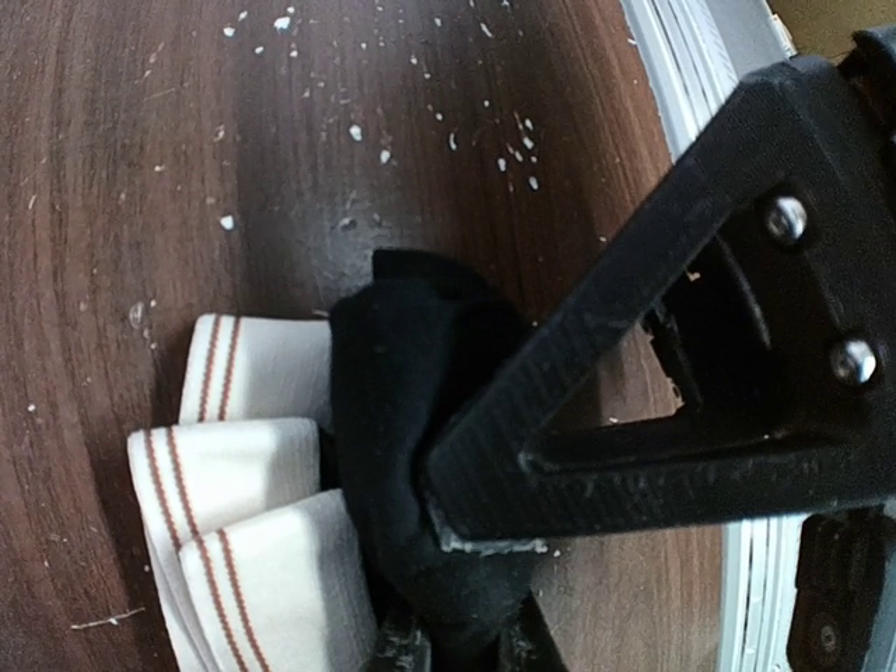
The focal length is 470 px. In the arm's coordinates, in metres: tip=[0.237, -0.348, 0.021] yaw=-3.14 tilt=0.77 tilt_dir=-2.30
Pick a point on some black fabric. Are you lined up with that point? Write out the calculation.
Black fabric: pixel (424, 335)
Spot straight below the gripper: (419, 567)
Error right in the picture ~ -0.018 m
Error up in the picture ~ 0.053 m
Picture right, in the arm's axes = (cos(yaw), sin(yaw)) = (cos(-3.14), sin(-3.14)) = (-1.000, -0.002)
Picture up, in the arm's axes = (-sin(yaw), cos(yaw)) = (0.002, -1.000)
Move = error right * picture right + error up * picture up = -0.018 * (-1.000, -0.002) + 0.053 * (0.002, -1.000) = (0.018, -0.053) m
Target = tip + move = (0.237, -0.348) + (0.018, -0.053) = (0.255, -0.401) m
Length of the move = sqrt(0.018**2 + (-0.053)**2) = 0.056 m
Lined up (within 0.02 m)? 0.056 >= 0.02, so no
